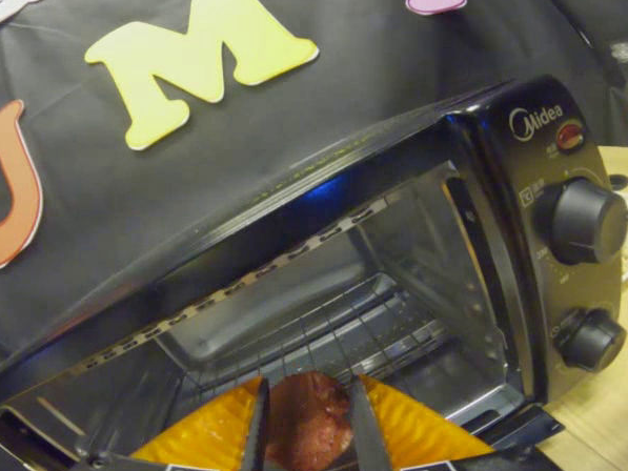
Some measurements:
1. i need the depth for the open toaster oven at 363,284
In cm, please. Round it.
31 cm
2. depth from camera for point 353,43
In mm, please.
470 mm
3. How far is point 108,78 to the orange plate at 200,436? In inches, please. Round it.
24 in
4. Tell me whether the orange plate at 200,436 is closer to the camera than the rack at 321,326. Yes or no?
yes
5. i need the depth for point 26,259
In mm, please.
423 mm
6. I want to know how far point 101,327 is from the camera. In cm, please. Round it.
8 cm
